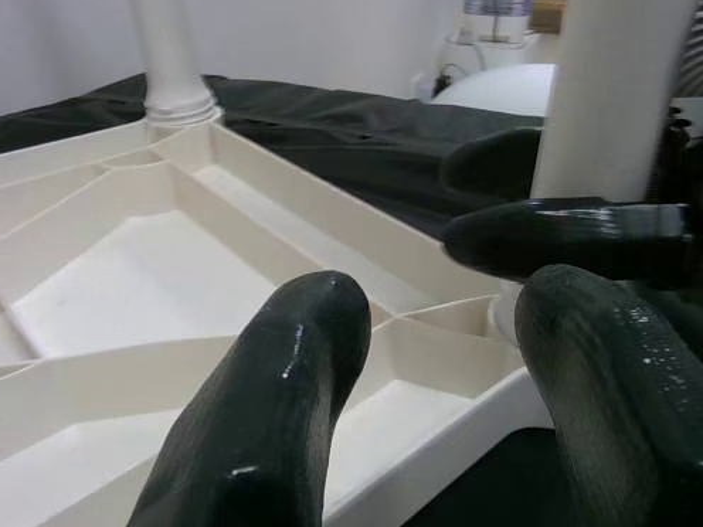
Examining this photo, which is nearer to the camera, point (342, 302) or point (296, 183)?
point (342, 302)

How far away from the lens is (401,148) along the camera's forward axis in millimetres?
432

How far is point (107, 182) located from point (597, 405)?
338 millimetres

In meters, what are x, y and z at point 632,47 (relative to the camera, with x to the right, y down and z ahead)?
(0.072, -0.056, 0.145)

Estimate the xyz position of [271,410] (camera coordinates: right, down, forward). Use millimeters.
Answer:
(-8, 15, 61)

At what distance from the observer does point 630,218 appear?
15.4 cm

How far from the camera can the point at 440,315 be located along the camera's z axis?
0.227m

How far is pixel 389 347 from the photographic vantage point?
22.8 centimetres

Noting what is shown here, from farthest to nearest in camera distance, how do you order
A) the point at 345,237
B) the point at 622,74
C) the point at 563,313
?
1. the point at 345,237
2. the point at 622,74
3. the point at 563,313

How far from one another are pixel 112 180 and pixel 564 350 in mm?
331

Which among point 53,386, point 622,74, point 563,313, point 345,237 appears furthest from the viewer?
point 345,237

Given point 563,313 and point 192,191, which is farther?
point 192,191

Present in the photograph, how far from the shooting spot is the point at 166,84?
41.4 centimetres

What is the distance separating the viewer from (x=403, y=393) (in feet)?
0.736

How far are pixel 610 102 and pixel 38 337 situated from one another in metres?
0.246

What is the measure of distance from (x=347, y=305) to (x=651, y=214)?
0.350 feet

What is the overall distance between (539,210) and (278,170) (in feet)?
0.762

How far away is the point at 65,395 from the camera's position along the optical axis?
218 millimetres

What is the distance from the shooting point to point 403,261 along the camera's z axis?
28.6 centimetres

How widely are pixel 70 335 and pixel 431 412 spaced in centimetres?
16.3

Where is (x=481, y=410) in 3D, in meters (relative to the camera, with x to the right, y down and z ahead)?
(0.041, 0.046, 0.181)

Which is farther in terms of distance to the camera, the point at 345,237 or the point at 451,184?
the point at 345,237

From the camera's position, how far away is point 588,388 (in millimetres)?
70
